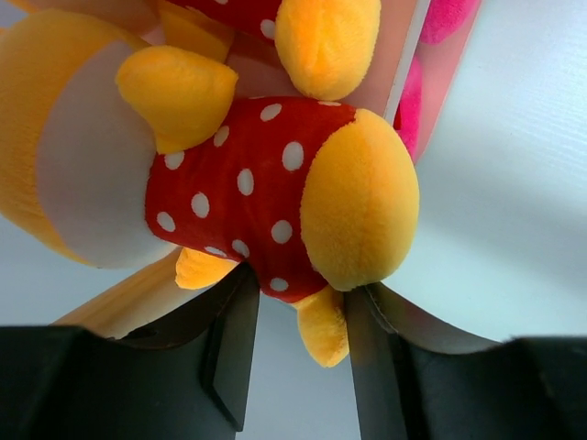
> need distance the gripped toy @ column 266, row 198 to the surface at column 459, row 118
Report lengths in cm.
25.2 cm
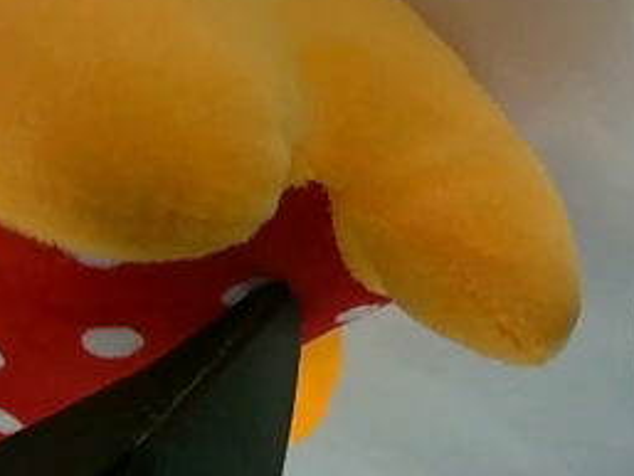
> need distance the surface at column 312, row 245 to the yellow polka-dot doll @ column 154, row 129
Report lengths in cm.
3.4 cm
